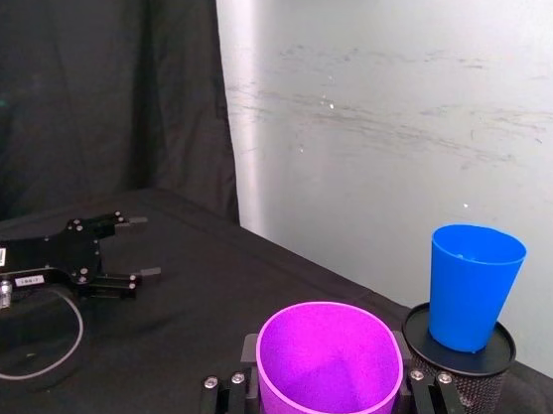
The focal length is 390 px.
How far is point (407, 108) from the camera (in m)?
0.732
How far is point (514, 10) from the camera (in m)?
0.571
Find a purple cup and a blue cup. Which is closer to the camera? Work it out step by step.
Purple cup: pixel (328, 357), depth ≈ 16.5 cm
Blue cup: pixel (476, 262), depth ≈ 25.4 cm
Compare the depths: 16.5 < 25.4
Closer: purple cup
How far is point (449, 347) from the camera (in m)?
0.296
